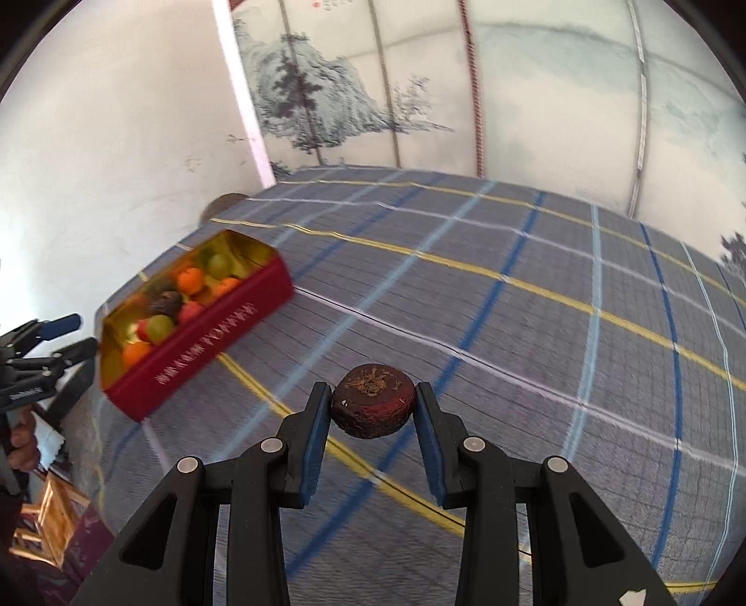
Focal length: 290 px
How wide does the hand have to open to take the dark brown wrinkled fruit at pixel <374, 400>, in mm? 31 millimeters
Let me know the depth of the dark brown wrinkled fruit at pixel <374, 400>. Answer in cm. 10.1 centimeters
